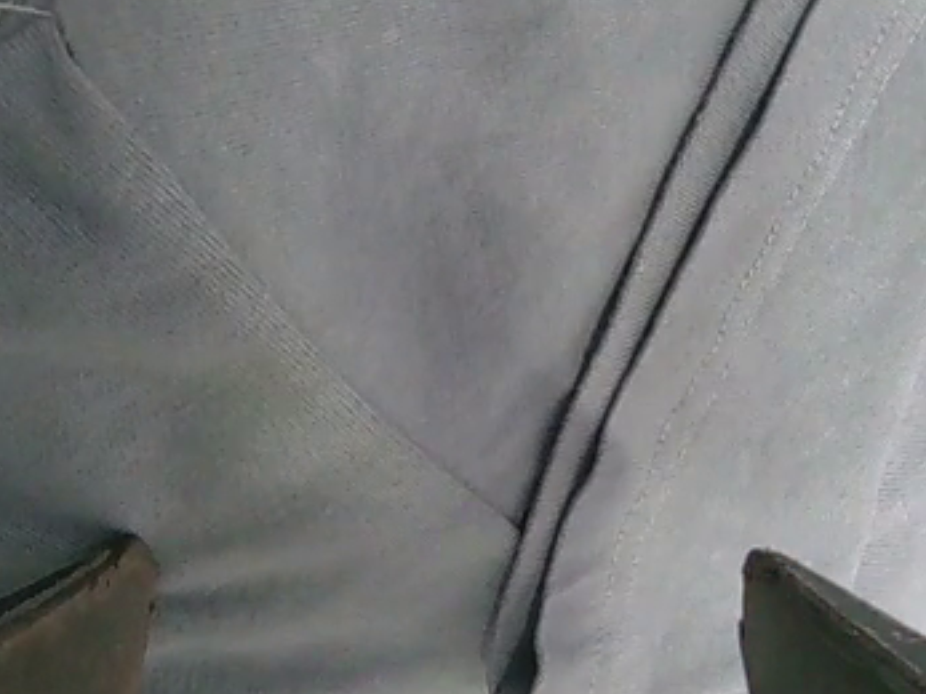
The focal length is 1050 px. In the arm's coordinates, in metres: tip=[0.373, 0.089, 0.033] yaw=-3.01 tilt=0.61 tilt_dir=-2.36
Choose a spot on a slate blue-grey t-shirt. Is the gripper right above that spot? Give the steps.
Slate blue-grey t-shirt: pixel (473, 217)
Going straight down, the gripper lands at: (375, 493)
Gap right in the image: about 0.016 m
Gap up in the image: about 0.043 m
Image right, in the arm's axes = (cos(yaw), sin(yaw)) = (cos(-3.01), sin(-3.01)) = (-0.991, -0.131)
Image up, in the arm's axes = (-sin(yaw), cos(yaw)) = (0.131, -0.991)
Move = gap right * image right + gap up * image up = 0.016 * (-0.991, -0.131) + 0.043 * (0.131, -0.991) = (-0.010, -0.045) m
New position = tip + move = (0.373, 0.089) + (-0.010, -0.045) = (0.363, 0.044) m
Distance to move = sqrt((-0.010)^2 + (-0.045)^2) = 0.046 m
Lined up (within 0.02 m)? 0.046 >= 0.02, so no
